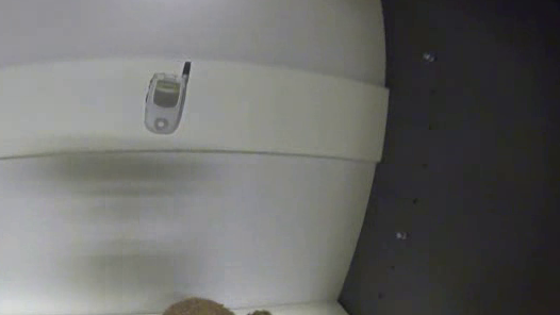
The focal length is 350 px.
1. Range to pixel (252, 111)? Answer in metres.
Close to 0.240 metres.
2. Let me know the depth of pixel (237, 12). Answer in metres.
Close to 0.225 metres.
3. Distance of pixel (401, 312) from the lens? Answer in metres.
The depth is 0.231 metres.
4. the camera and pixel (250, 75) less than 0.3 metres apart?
Yes.
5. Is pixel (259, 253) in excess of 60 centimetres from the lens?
No.
